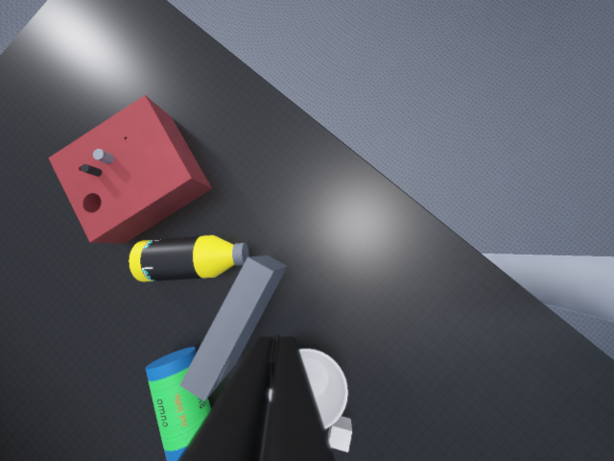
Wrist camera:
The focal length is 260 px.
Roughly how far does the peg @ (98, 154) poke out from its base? 1.7 cm.
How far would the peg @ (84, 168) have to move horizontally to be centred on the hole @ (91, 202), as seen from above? 4.1 cm.
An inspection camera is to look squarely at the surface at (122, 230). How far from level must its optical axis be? 0°.
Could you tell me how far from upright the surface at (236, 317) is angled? 90°.
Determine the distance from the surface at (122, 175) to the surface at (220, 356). 26.6 cm.
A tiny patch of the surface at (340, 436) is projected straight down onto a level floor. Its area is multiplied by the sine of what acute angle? 90°.
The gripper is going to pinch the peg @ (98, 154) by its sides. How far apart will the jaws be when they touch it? 1.4 cm.
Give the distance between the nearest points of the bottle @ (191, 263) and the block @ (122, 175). 2.5 cm.
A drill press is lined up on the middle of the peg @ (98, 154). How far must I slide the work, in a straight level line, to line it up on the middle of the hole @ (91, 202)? 6.3 cm.
